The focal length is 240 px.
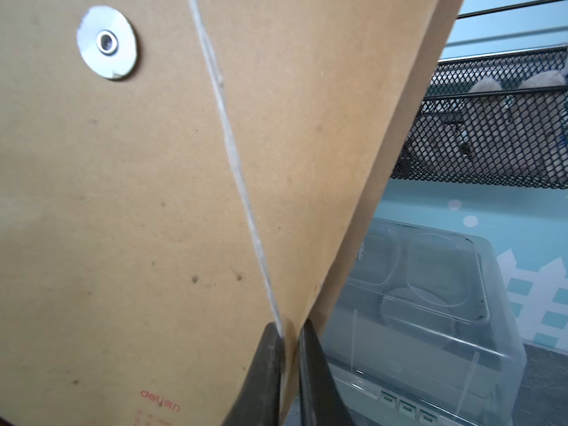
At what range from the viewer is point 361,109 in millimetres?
82

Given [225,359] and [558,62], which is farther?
[558,62]

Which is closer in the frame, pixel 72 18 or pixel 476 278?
pixel 72 18

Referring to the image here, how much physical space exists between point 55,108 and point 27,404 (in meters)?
0.179

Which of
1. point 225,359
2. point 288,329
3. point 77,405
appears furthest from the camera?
point 77,405

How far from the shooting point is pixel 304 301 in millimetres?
104

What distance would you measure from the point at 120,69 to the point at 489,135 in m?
0.283

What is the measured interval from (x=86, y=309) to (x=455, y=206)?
0.497 meters

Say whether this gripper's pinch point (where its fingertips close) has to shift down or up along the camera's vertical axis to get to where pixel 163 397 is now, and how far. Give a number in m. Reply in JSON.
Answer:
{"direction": "down", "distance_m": 0.048}

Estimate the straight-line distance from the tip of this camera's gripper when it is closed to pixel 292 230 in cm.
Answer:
4.2

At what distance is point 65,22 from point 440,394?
410 millimetres

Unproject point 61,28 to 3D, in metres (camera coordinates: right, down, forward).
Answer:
(-0.108, -0.083, 0.115)

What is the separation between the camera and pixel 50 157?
13.2 cm

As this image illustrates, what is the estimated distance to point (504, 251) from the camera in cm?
40.2

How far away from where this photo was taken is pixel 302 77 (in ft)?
0.288

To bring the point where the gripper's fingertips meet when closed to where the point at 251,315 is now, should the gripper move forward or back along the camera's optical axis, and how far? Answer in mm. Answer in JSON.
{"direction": "forward", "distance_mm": 18}

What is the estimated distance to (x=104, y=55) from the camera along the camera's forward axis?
11.1 cm

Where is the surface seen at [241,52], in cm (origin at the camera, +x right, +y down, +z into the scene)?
(-1.7, -5.9, 9.3)

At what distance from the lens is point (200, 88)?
10.3 centimetres

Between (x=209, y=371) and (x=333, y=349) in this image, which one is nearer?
(x=209, y=371)

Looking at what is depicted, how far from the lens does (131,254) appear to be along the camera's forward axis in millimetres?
134

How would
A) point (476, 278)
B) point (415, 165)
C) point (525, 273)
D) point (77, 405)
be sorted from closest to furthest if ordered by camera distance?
1. point (77, 405)
2. point (415, 165)
3. point (476, 278)
4. point (525, 273)

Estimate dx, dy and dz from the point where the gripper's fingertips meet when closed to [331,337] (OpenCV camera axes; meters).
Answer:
(0.058, 0.100, 0.212)

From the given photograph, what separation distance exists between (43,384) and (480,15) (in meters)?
0.555

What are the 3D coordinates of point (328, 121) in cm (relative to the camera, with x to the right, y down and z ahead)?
(1.7, -3.2, 8.8)

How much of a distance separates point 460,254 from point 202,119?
355 millimetres

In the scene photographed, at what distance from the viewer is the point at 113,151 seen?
12.3cm
